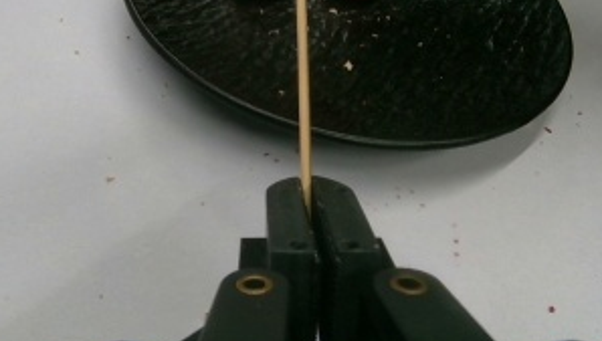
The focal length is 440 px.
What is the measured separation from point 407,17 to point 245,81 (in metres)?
0.103

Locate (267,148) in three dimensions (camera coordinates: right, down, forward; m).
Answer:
(-0.013, -0.009, 0.171)

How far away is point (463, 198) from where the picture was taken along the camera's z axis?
17.4 centimetres

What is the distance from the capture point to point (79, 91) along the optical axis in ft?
0.559

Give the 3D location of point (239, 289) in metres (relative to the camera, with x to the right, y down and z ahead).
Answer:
(-0.010, 0.019, 0.069)

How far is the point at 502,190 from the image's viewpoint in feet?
0.590

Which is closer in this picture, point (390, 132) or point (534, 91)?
point (390, 132)

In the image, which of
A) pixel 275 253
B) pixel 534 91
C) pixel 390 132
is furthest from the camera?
pixel 534 91

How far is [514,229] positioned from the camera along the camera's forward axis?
17.0 cm

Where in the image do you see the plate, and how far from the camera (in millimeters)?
(439, 59), 206 millimeters

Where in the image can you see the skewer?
(302,69)

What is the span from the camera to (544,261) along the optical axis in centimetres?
16.4

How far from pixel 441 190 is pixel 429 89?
0.143 feet

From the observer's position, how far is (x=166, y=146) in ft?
0.533

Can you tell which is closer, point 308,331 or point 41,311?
point 308,331

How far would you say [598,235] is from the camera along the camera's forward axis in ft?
0.576

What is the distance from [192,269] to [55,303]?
0.042 metres

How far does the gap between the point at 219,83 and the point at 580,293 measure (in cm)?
14.6

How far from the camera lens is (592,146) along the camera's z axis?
205 mm
